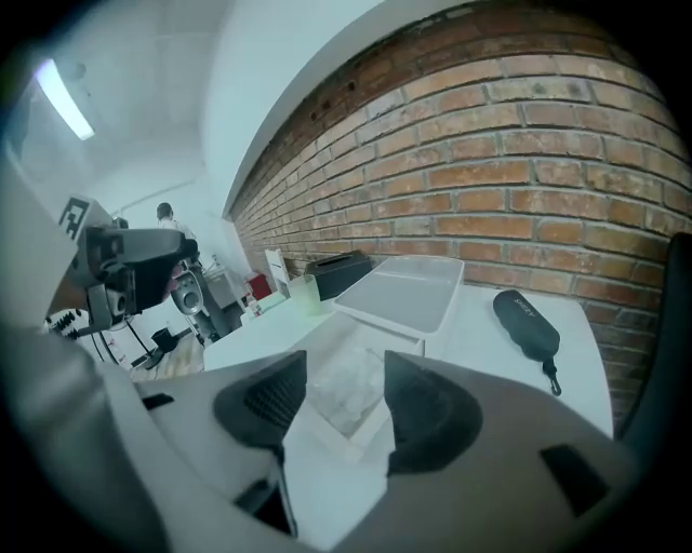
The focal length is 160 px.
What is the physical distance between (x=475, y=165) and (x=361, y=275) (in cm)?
39.9

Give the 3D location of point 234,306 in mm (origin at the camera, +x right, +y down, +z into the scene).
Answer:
(-1770, 520, 2244)

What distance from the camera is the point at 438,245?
1.294 feet

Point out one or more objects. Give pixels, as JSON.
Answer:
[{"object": "box", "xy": [321, 427]}]

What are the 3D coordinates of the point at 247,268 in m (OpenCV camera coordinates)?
(-1.593, -0.078, 2.374)

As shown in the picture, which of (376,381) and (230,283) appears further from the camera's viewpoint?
(230,283)

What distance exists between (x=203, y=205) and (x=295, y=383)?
292.2 cm

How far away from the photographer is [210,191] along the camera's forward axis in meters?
1.841

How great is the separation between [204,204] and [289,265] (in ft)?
6.768

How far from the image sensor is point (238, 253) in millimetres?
2264

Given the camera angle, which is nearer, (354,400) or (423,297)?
(354,400)

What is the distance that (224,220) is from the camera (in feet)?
6.750

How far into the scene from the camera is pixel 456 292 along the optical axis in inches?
9.77

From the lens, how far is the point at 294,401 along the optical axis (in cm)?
8.5

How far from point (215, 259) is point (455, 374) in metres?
2.878

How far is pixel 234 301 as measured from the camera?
2227 mm

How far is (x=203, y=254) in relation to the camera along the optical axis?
78.49 inches

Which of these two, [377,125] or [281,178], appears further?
[281,178]
